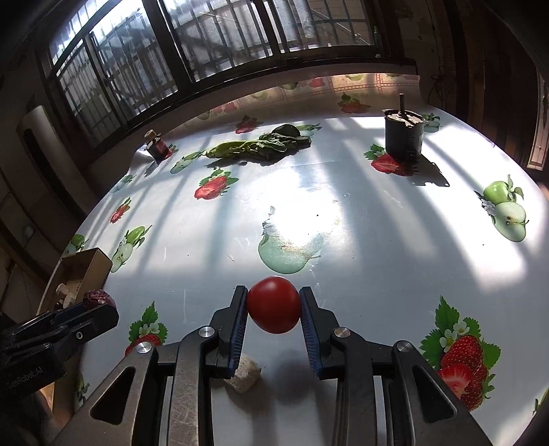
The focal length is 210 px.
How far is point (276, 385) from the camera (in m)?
0.117
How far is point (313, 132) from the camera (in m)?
0.352
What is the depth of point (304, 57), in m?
0.808
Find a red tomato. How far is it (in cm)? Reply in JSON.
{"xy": [273, 304], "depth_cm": 10.6}
